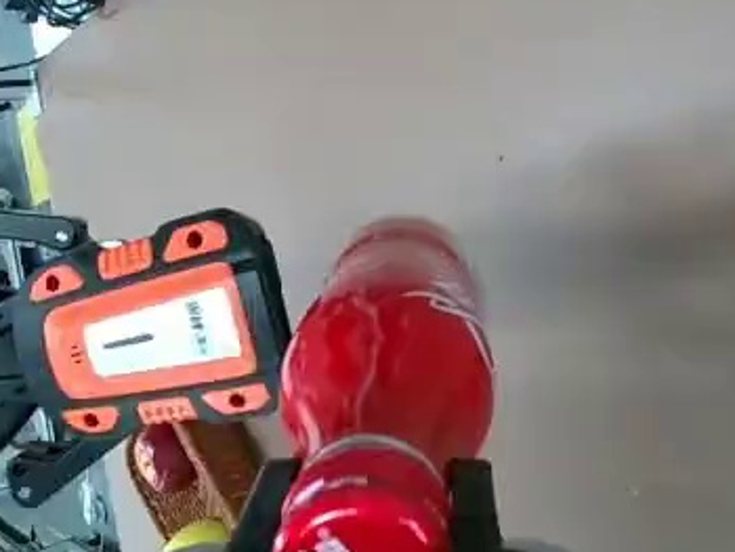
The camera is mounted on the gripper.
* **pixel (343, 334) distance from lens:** 0.181 metres
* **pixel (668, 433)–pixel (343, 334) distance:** 0.337 metres
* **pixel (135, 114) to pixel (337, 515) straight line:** 0.893 metres
